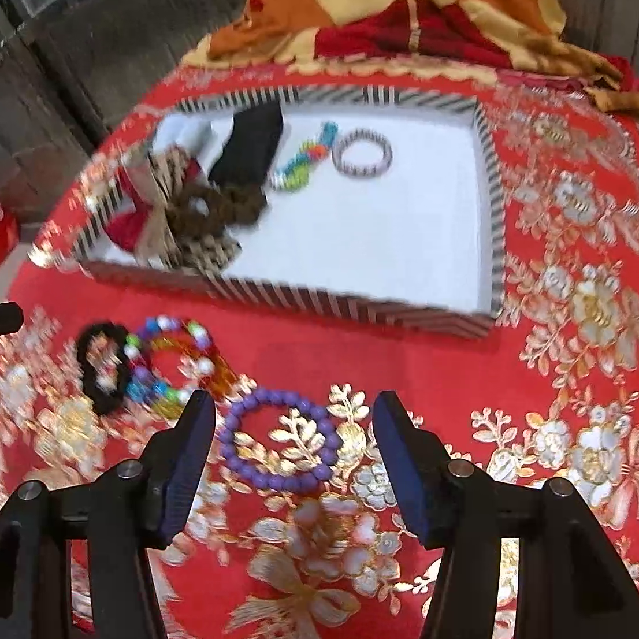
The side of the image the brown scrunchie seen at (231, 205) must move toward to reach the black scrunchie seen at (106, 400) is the left.
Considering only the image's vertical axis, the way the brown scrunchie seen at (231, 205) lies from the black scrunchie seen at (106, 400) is up.
